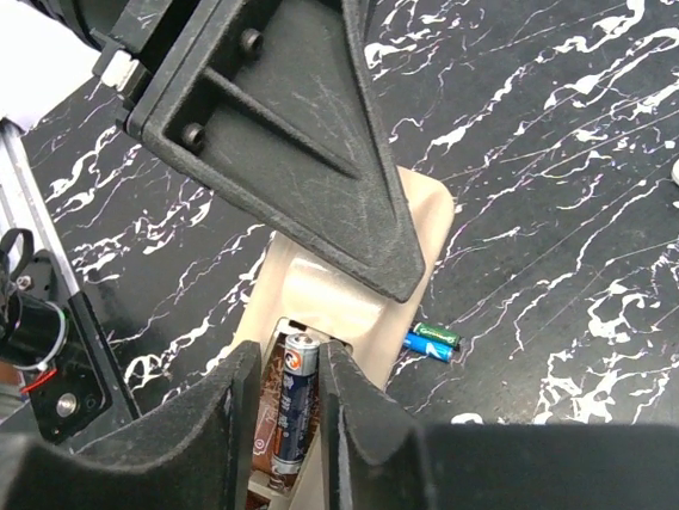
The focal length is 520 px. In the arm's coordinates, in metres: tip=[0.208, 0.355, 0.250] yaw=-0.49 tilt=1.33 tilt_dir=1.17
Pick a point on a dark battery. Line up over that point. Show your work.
Dark battery: pixel (300, 378)
Where the gripper would land: (288, 353)
Offset right in the picture ~ 0.003 m
Offset up in the picture ~ -0.008 m
Picture right, in the arm's axes = (cos(yaw), sin(yaw)) = (cos(-0.49), sin(-0.49)) = (0.882, -0.471)
Picture up, in the arm's axes = (-sin(yaw), cos(yaw)) = (0.471, 0.882)
Move = offset right * picture right + offset up * picture up = 0.003 * (0.882, -0.471) + (-0.008) * (0.471, 0.882) = (-0.001, -0.008) m
Goal = tip + move = (0.208, 0.355) + (-0.001, -0.008) = (0.207, 0.347) m
Length of the move = sqrt((-0.001)**2 + (-0.008)**2) = 0.008 m
Lined up to begin with (within 0.02 m)? 0.008 < 0.02, so yes
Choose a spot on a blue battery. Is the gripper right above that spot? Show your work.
Blue battery: pixel (430, 348)
Where the gripper would land: (288, 353)
Offset right in the picture ~ 0.019 m
Offset up in the picture ~ 0.068 m
Picture right, in the arm's axes = (cos(yaw), sin(yaw)) = (cos(-0.49), sin(-0.49)) = (0.882, -0.471)
Picture up, in the arm's axes = (-sin(yaw), cos(yaw)) = (0.471, 0.882)
Move = offset right * picture right + offset up * picture up = 0.019 * (0.882, -0.471) + 0.068 * (0.471, 0.882) = (0.049, 0.051) m
Goal = tip + move = (0.208, 0.355) + (0.049, 0.051) = (0.257, 0.406) m
Length of the move = sqrt(0.049**2 + 0.051**2) = 0.071 m
Lined up (within 0.02 m)? 0.071 >= 0.02, so no
